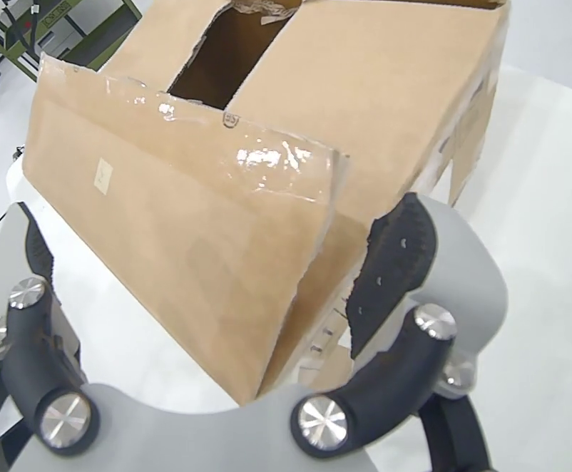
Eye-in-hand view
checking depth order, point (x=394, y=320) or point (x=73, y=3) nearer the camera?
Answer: point (x=394, y=320)
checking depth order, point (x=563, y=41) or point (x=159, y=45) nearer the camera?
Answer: point (x=159, y=45)
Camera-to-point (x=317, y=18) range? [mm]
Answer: 196
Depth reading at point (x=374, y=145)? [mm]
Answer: 172
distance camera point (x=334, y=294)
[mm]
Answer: 172
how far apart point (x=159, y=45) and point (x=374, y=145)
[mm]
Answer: 231
